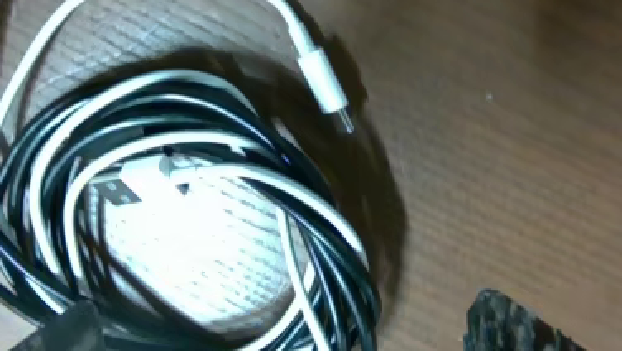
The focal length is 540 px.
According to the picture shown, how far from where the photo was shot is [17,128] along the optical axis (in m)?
0.161

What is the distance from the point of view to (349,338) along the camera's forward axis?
15.9 centimetres

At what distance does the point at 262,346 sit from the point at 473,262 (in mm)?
69

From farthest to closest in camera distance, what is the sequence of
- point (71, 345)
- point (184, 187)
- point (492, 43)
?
point (184, 187)
point (492, 43)
point (71, 345)

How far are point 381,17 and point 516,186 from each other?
0.199 ft

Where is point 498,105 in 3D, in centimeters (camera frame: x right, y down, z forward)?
(5.0, -1.9, 14.6)

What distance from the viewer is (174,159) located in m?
0.146

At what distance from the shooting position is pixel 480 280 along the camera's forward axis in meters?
0.166

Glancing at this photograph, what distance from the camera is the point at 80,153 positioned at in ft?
0.482

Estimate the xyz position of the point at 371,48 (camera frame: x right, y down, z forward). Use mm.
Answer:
(16, -34, 144)

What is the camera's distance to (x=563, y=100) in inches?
5.69

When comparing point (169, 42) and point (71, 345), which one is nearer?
point (71, 345)

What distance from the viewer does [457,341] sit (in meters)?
0.175

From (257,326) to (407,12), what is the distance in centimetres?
10.9

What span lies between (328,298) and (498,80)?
75 mm

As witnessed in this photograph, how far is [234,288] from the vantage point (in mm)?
175

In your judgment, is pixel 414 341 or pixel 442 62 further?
pixel 414 341

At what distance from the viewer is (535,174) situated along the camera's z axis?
15.3cm

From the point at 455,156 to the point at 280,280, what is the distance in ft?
0.218

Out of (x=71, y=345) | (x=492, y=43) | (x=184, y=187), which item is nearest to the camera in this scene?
(x=71, y=345)

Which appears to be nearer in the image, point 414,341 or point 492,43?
point 492,43

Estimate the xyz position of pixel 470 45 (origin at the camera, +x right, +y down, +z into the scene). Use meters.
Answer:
(0.041, -0.034, 0.141)

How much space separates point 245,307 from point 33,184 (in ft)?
0.250
